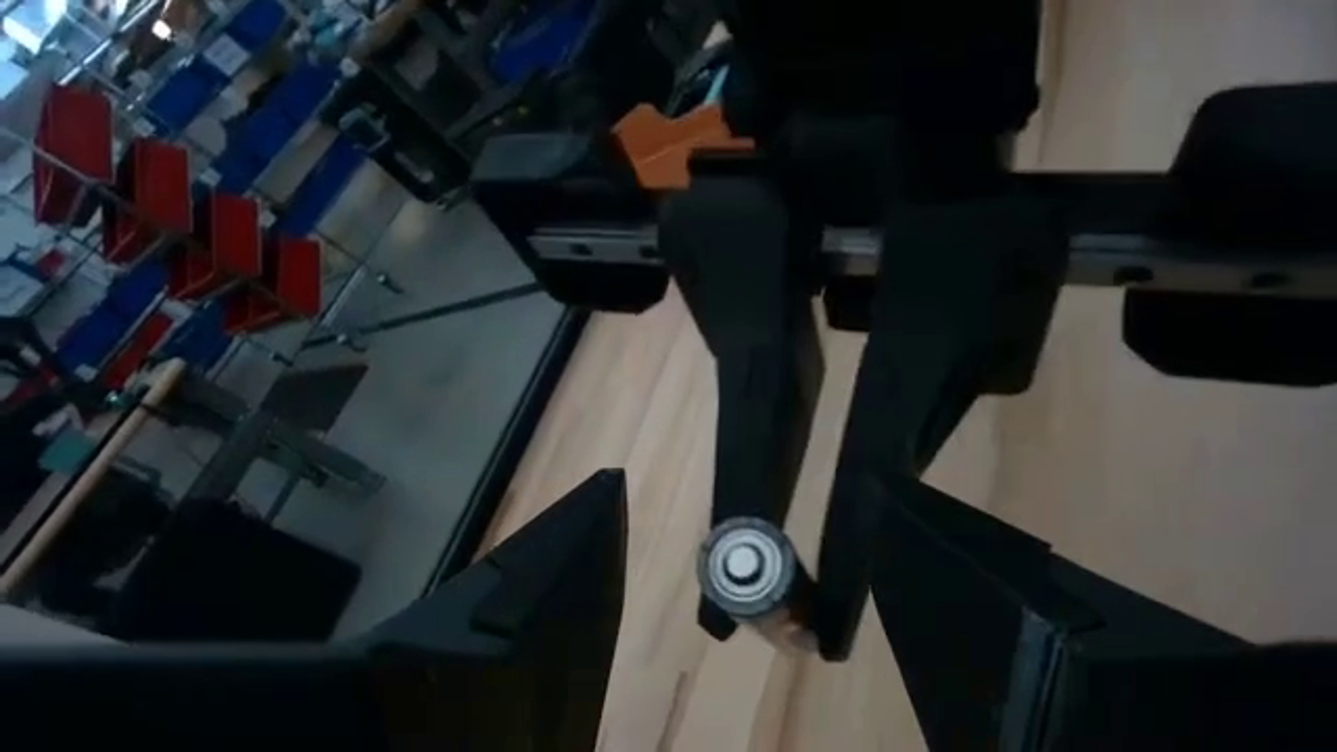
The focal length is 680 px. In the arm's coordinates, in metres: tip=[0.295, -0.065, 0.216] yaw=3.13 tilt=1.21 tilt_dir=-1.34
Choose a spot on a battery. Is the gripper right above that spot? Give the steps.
Battery: at (759, 585)
Going straight down, the gripper lands at: (769, 534)
Error right in the picture ≈ 0.004 m
Error up in the picture ≈ -0.019 m
Picture right, in the arm's axes = (cos(yaw), sin(yaw)) = (cos(3.13), sin(3.13)) = (-1.000, 0.012)
Picture up, in the arm's axes = (-sin(yaw), cos(yaw)) = (-0.012, -1.000)
Move = error right × picture right + error up × picture up = 0.004 × (-1.000, 0.012) + (-0.019) × (-0.012, -1.000) = (-0.004, 0.019) m
Target = tip + move = (0.295, -0.065) + (-0.004, 0.019) = (0.291, -0.046) m
Distance to move = √((-0.004)² + 0.019²) = 0.019 m
Lined up (within 0.02 m)? 0.019 < 0.02, so yes
